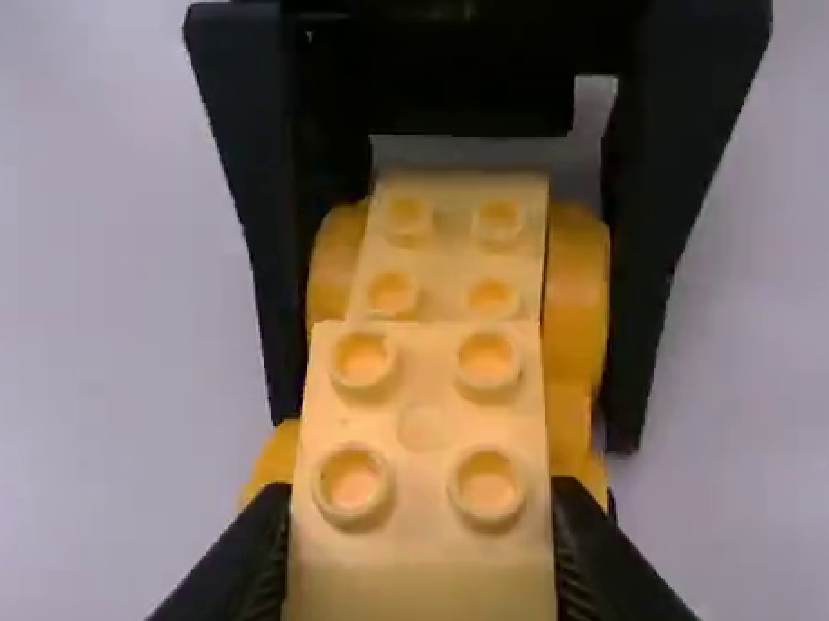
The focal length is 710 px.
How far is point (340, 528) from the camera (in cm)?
8.6
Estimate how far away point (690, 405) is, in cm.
14.4
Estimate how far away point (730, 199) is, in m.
0.17
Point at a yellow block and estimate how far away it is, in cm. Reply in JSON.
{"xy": [419, 560], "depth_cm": 8.4}
